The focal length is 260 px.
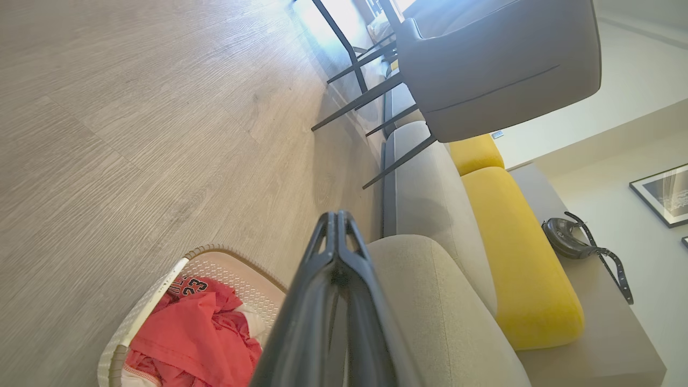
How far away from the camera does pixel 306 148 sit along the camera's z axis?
3.285 ft

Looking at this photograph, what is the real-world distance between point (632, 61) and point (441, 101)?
8.863ft

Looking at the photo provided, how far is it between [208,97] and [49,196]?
1.423ft

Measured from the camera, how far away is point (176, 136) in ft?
1.900

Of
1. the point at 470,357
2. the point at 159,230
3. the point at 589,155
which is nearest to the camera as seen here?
the point at 159,230

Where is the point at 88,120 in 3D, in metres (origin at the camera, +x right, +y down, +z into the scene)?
(-0.449, -0.114, 0.446)

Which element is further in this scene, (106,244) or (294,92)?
(294,92)

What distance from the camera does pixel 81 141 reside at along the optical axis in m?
0.425

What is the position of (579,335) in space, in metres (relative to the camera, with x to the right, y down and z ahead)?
(1.137, 0.729, 1.192)

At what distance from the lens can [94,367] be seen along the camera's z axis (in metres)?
0.328

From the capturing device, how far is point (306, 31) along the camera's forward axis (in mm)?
1479

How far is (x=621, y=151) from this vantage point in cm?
206.1

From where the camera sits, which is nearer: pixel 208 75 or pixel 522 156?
pixel 208 75

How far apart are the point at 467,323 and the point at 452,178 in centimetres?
95.2

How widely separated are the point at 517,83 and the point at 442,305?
74.0cm

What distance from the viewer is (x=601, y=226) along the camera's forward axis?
185.9 cm

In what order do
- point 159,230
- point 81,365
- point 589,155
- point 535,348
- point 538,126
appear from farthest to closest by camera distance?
1. point 538,126
2. point 589,155
3. point 535,348
4. point 159,230
5. point 81,365

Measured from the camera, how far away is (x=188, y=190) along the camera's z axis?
553 mm

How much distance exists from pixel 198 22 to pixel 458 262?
1162 mm

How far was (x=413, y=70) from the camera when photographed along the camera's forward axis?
944mm

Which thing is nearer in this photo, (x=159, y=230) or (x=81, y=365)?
(x=81, y=365)

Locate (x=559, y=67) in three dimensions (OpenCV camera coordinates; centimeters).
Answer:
(66.8, -35.8, 77.9)

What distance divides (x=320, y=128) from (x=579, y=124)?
229.3 centimetres
